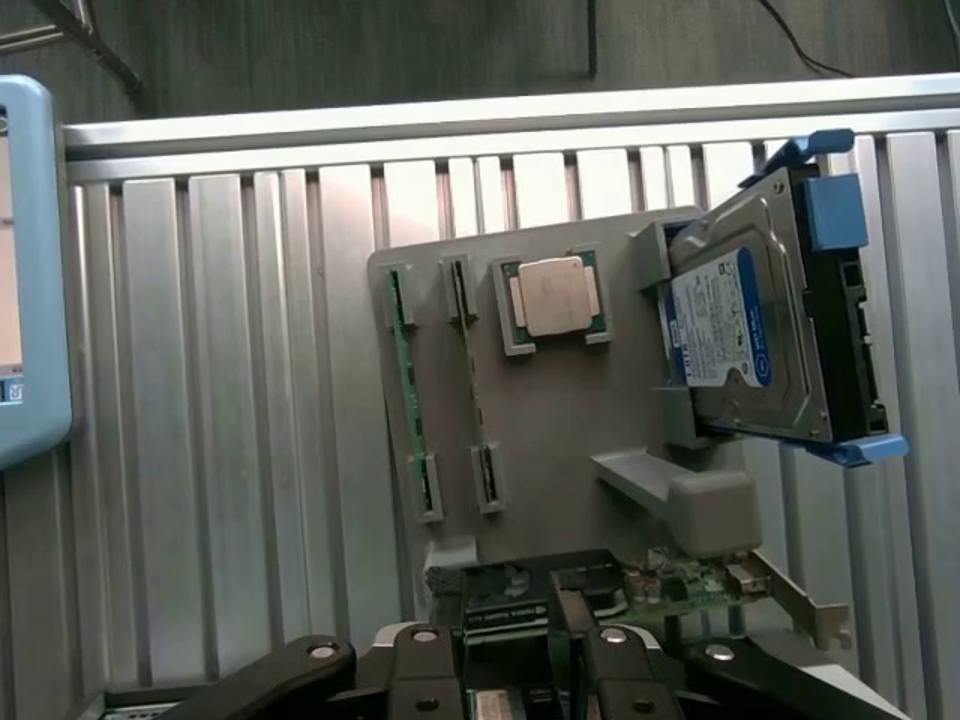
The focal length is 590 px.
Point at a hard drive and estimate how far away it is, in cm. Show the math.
Pixel: (761, 303)
Edges: (754, 184), (782, 436)
Apparent size = √((782 - 754)² + (436 - 184)²) = 254 px
Physical size ≈ 10.2 cm
Depth = focal length × physical size / apparent size = 590 × 10.2 / 254 = 23.7 cm
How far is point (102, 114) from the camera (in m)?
1.207
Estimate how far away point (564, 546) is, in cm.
34.6
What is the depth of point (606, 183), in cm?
36.7
